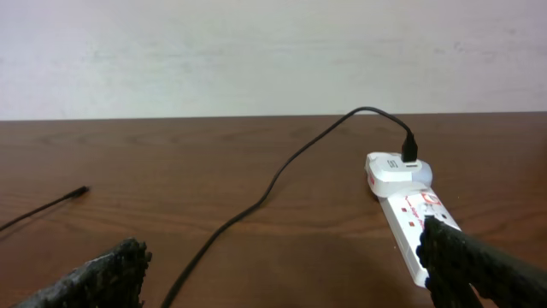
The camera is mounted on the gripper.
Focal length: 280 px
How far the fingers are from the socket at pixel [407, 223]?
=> Roughly 9.6 inches.
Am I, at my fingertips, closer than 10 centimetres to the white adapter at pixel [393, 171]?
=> Nope
